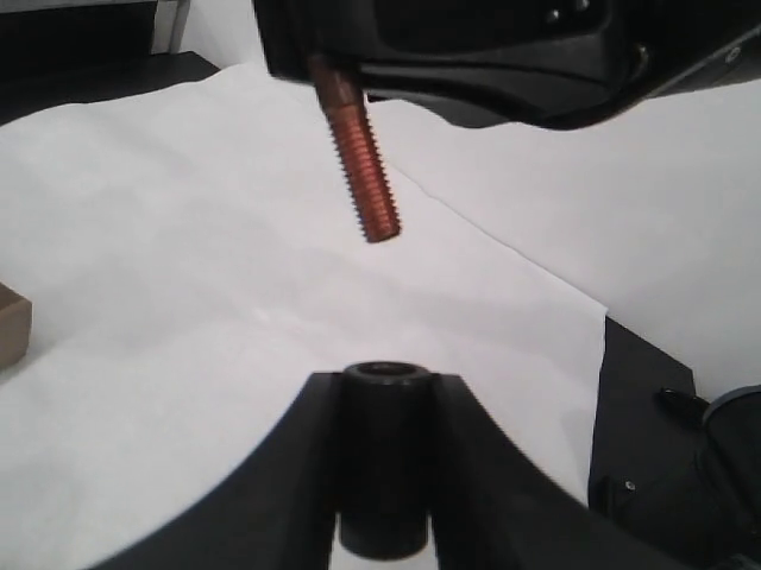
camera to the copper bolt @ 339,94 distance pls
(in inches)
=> 4.6
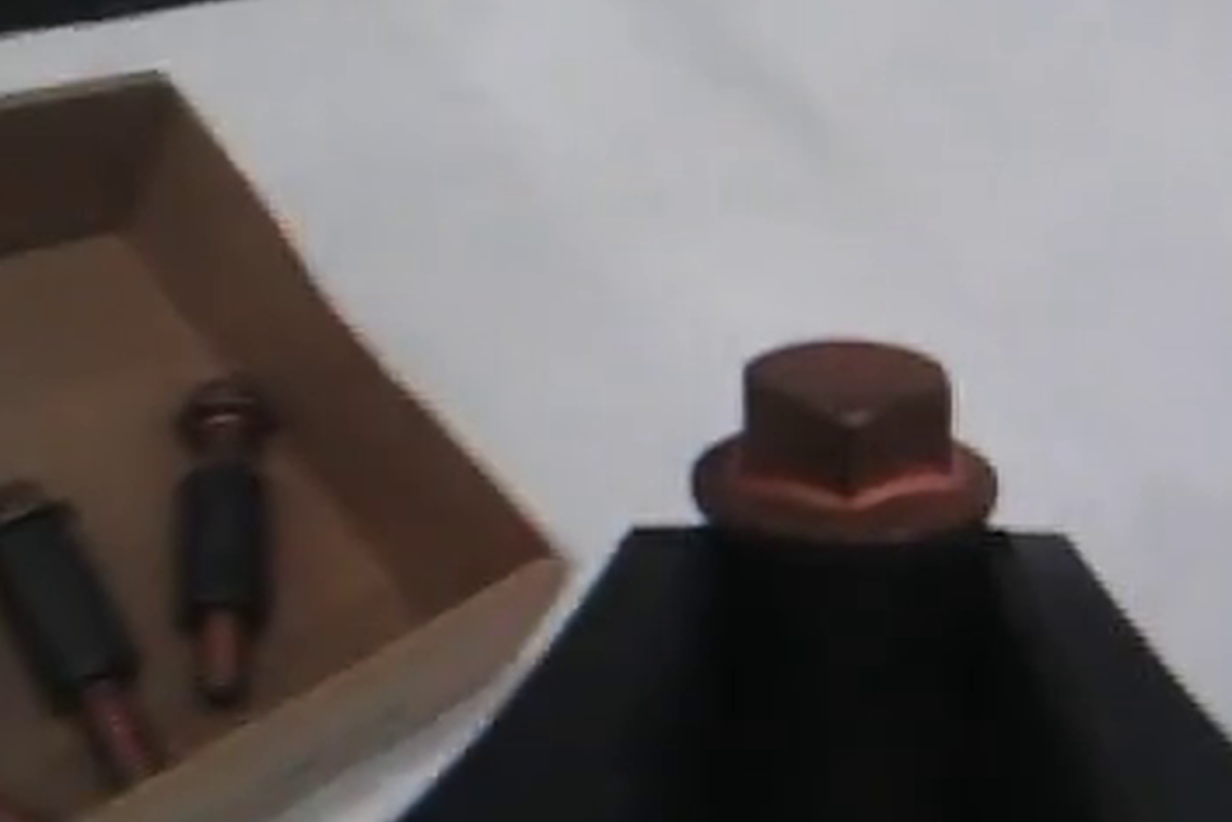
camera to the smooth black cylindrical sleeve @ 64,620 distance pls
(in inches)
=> 12.6
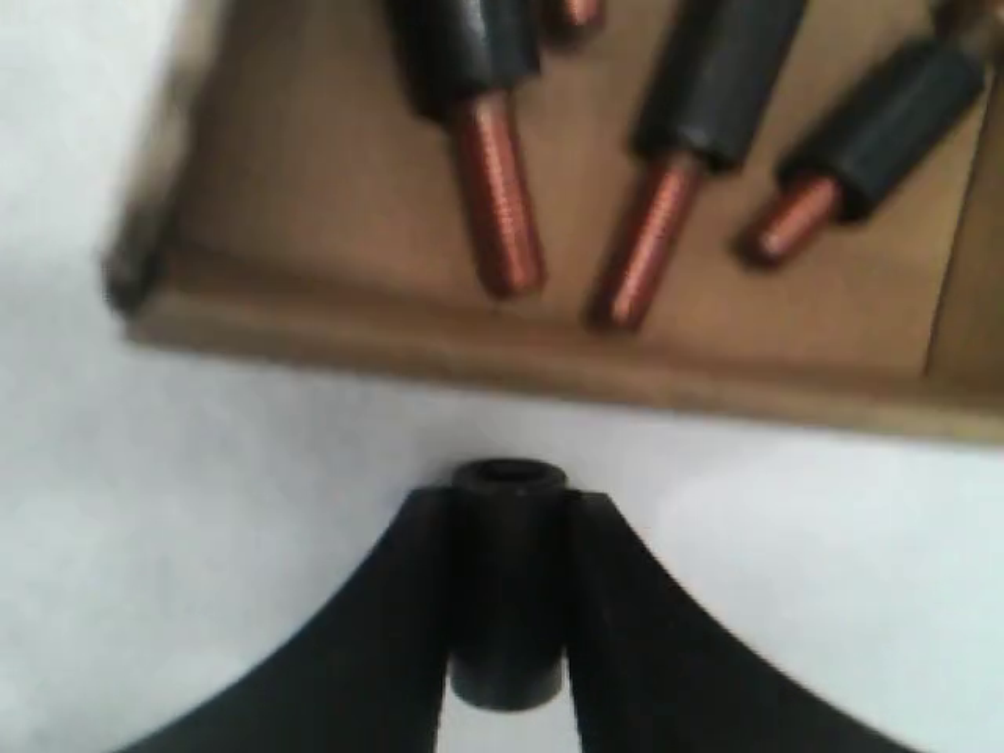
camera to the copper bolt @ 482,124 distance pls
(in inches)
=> 4.2
